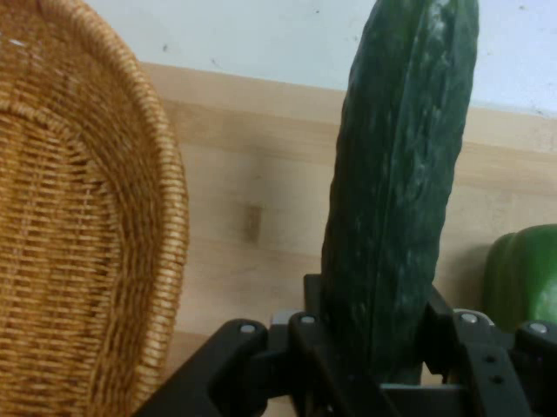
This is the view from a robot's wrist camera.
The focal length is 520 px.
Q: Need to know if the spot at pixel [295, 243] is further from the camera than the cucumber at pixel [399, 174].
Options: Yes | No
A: Yes
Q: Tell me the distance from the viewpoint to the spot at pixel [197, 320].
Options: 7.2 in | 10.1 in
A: 10.1 in
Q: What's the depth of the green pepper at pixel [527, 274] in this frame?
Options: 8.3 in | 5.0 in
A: 8.3 in
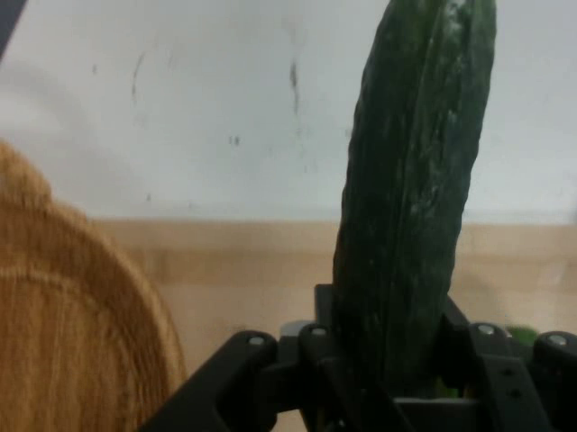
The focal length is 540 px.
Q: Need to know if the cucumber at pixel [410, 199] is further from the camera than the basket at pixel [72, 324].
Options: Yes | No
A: No
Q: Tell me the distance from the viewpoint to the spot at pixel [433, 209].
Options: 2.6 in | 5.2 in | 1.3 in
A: 5.2 in
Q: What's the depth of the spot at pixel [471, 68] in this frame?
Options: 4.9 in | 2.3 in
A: 4.9 in
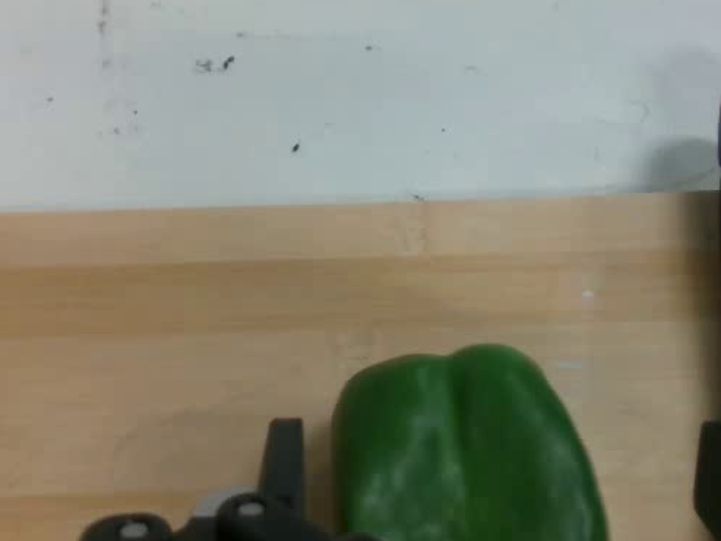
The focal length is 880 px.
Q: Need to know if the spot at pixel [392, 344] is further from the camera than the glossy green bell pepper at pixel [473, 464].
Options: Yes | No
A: Yes
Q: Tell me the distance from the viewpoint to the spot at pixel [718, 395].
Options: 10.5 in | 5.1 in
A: 10.5 in
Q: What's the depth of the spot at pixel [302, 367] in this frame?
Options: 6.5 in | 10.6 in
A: 10.6 in
